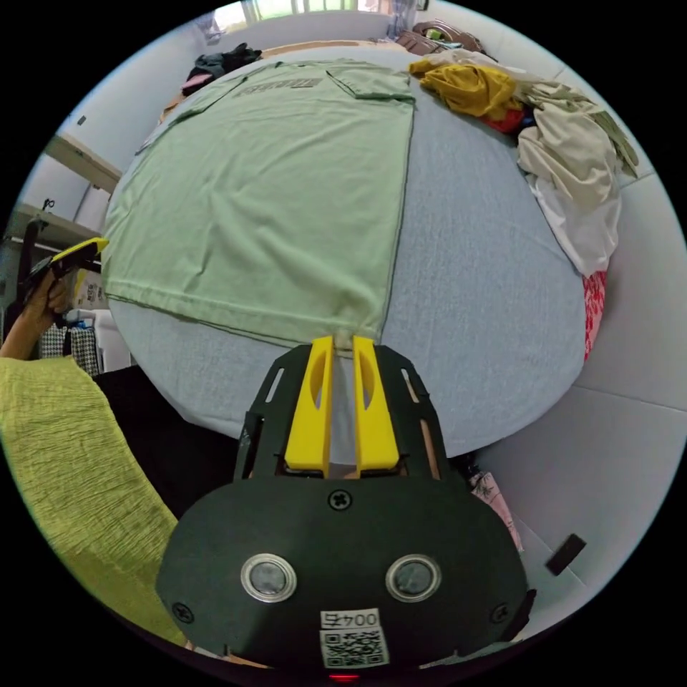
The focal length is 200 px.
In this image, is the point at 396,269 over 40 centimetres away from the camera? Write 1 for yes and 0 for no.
0

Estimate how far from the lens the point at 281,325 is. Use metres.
Roughly 0.228 metres.

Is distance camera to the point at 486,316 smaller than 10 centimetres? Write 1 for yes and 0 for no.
0

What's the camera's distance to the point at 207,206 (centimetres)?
Somewhere near 22.1 centimetres.

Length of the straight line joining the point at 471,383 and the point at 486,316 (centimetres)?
Approximately 9.6 centimetres.

